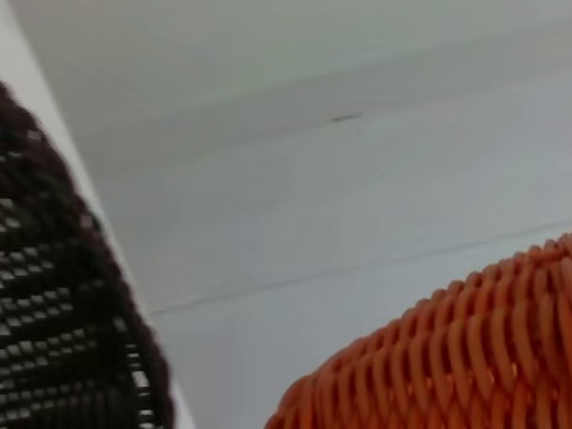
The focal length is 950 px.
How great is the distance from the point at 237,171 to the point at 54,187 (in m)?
0.692

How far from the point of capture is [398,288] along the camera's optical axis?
85.4 cm

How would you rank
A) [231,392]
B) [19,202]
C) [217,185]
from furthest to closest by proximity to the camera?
[217,185] → [231,392] → [19,202]

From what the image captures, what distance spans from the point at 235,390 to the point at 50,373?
1.276 ft

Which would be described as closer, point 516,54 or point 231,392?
point 231,392

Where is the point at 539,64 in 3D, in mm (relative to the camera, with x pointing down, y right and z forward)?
(-172, 291, 1069)

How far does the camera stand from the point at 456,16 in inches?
42.62

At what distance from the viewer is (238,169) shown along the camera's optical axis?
3.552ft

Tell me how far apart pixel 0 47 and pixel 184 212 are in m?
0.467

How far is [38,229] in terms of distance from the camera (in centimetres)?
39.9

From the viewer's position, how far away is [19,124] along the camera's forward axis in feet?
1.222

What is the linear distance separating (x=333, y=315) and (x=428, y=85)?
1.213 feet

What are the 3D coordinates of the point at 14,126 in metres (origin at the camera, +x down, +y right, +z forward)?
(-0.033, -0.101, 0.369)

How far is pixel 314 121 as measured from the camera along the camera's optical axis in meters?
1.111

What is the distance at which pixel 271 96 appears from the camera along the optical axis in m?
1.155

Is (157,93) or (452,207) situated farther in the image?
(157,93)

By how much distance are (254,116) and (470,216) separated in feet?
1.132

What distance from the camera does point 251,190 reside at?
1.043 metres

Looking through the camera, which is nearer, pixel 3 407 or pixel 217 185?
pixel 3 407

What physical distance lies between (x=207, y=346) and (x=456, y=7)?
1.609ft

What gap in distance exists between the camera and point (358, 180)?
100.4 cm

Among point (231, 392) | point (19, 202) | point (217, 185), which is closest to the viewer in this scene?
point (19, 202)

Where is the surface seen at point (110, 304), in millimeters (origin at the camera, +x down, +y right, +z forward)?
(39, -76, 426)
